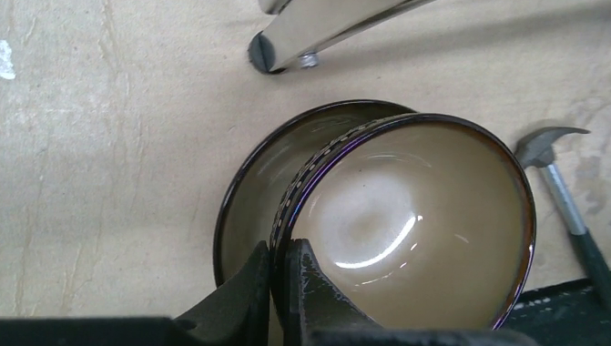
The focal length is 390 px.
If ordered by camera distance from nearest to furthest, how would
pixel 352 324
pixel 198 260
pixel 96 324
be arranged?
pixel 96 324
pixel 352 324
pixel 198 260

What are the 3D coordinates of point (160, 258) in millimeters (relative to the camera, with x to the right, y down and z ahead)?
(-80, 47, 215)

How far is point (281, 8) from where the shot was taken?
15.2 centimetres

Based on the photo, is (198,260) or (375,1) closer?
(375,1)

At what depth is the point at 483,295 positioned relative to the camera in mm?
169

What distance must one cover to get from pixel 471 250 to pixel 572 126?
0.170 meters

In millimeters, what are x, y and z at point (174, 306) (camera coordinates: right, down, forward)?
(-75, 76, 221)

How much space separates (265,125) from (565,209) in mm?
221

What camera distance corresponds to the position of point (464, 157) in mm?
163

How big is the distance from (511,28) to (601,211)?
0.533 feet

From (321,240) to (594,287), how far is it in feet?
0.851

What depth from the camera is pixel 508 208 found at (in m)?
0.165

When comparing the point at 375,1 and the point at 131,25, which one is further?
the point at 131,25

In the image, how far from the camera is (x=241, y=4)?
207 millimetres

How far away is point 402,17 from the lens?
23.2 cm

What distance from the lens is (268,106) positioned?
219 millimetres

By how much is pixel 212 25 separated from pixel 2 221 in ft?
0.473

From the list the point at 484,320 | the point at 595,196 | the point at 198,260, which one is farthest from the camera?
the point at 595,196

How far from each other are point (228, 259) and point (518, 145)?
207mm

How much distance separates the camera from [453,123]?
0.150 m

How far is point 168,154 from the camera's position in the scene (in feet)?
0.683

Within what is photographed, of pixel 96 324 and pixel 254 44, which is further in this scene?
pixel 254 44

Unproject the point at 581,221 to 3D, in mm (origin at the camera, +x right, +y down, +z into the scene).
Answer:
(199, 35, 278)
